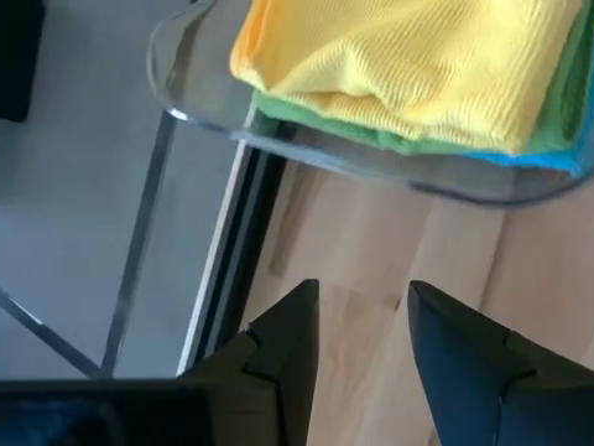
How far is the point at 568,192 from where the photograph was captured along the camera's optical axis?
17.4 cm

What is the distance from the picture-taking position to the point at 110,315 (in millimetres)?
1698

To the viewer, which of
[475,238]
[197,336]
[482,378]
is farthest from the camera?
[197,336]

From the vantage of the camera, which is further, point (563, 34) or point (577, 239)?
point (577, 239)

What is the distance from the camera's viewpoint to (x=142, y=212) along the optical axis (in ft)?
5.279

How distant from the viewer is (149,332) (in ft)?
5.167

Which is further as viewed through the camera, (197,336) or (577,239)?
(197,336)

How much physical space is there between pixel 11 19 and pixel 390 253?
234.8cm

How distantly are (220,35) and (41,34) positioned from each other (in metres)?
2.240

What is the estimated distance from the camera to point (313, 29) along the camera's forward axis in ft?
0.507

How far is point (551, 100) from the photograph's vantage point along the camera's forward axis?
117mm

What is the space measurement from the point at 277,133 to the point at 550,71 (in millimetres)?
163

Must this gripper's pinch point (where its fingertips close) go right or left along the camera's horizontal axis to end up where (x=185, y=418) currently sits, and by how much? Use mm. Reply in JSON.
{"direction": "left", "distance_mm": 28}

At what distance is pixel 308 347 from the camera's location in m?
0.081

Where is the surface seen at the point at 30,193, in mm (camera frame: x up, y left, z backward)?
(140, 1286, -2031)

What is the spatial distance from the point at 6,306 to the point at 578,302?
8.324 feet

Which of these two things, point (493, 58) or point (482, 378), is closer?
point (482, 378)

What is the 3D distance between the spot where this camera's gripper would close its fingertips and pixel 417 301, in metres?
0.019

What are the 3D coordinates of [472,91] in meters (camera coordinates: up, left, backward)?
(0.041, -0.054, -0.121)

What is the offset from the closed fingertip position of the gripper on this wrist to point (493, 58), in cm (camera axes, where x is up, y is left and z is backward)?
(7.0, -4.1, -0.9)

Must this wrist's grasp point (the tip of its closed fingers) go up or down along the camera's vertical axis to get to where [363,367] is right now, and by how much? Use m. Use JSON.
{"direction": "down", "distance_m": 0.061}

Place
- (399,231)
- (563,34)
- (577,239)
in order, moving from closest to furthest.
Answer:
(563,34) < (577,239) < (399,231)

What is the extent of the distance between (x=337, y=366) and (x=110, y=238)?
1.675 m

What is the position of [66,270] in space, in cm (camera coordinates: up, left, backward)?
(-21.4, 103.0, -186.7)

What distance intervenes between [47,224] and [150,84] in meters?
0.870

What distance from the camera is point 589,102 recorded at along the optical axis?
12.3cm

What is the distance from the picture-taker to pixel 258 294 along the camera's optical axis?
0.855ft
